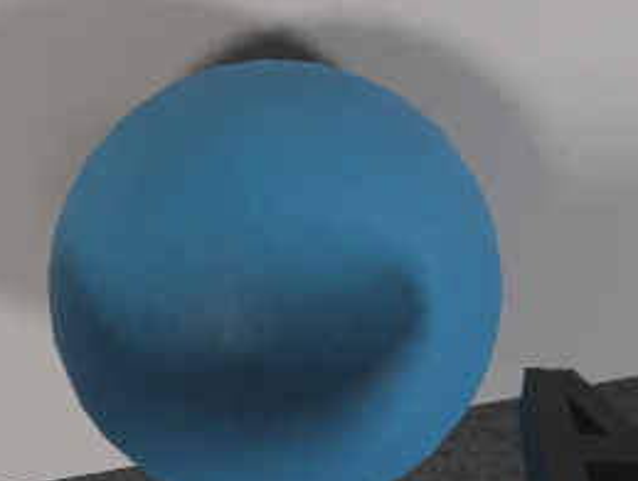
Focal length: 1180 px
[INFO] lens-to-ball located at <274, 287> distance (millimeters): 122
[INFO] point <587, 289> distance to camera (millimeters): 184
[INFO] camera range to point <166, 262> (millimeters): 124
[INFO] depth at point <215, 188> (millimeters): 125
